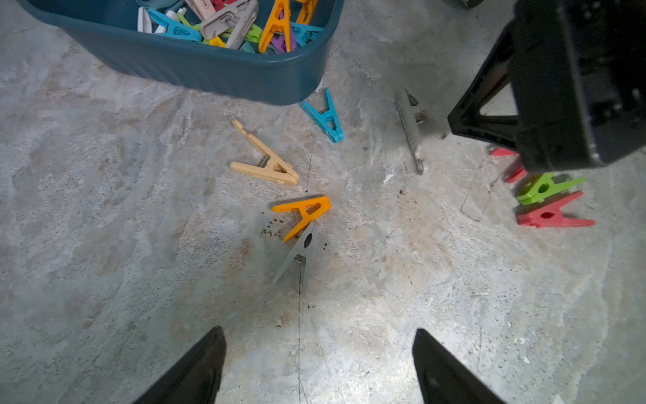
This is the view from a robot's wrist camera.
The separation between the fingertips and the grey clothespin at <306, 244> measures three inches.
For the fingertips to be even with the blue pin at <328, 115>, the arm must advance six inches.
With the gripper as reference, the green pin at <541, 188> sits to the right.
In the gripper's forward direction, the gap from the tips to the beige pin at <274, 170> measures five inches.
